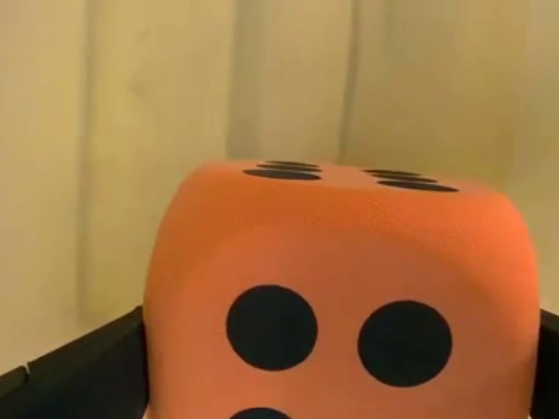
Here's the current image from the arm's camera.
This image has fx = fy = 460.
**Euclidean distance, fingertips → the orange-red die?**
2.7 cm

